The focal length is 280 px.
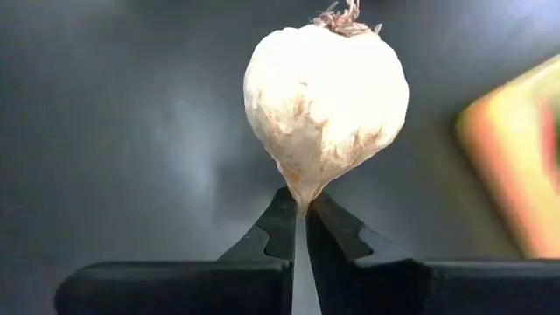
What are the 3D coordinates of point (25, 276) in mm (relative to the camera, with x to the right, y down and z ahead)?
(-202, 97, 226)

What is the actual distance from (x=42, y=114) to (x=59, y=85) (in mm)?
27

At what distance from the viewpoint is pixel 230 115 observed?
0.228 metres

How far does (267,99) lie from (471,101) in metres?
0.215

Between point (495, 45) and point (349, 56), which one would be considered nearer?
point (349, 56)

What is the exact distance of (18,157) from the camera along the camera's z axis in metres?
0.227

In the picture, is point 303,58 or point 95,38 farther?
point 95,38

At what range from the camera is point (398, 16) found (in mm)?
229

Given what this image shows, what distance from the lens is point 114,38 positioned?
0.228 metres

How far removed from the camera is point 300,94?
84 mm

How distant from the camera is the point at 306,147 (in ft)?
0.287

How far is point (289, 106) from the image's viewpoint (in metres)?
0.085

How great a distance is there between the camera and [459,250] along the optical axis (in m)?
0.227

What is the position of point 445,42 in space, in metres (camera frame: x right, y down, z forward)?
(0.136, -0.092, 0.229)

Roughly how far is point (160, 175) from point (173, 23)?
12.3cm

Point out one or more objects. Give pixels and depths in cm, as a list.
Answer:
- garlic bulb (326,101): 8.4 cm

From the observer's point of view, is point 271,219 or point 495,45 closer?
point 271,219
